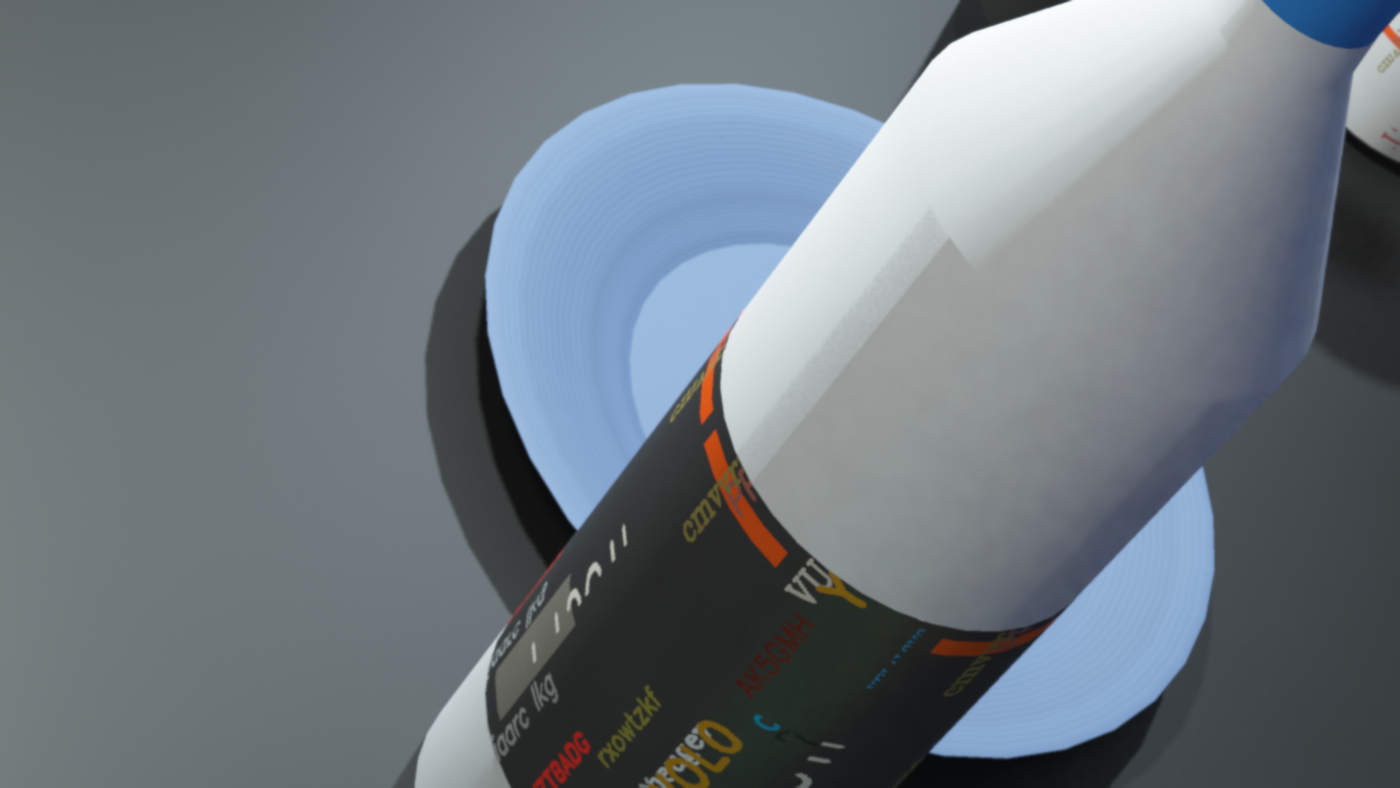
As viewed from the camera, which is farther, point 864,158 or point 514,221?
point 514,221

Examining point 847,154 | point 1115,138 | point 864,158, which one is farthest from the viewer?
point 847,154

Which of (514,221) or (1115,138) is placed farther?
(514,221)

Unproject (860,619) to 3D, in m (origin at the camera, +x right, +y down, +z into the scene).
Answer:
(0.031, 0.044, 0.664)

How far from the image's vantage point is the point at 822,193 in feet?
3.130

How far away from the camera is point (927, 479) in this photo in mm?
636

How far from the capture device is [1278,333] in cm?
62.0

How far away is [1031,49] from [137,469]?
275 millimetres

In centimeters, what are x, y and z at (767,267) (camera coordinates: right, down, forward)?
(1.8, -3.4, 93.5)

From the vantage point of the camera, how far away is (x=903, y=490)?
640mm

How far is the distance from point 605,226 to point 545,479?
0.098m

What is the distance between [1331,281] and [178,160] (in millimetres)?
378

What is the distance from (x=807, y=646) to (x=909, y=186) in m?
0.103

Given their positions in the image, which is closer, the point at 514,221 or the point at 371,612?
the point at 371,612

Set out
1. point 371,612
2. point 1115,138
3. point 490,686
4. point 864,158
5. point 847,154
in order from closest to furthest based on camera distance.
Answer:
point 1115,138, point 864,158, point 490,686, point 371,612, point 847,154

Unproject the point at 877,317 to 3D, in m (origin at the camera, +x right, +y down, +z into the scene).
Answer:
(0.032, -0.014, 0.628)

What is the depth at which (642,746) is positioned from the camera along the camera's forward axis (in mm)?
709

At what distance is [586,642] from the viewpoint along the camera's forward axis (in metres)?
0.713

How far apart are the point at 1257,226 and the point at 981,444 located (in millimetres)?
65

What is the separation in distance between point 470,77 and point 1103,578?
217 millimetres

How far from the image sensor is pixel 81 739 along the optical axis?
0.747m

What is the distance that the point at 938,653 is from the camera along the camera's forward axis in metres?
0.671

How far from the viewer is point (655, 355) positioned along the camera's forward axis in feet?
2.934
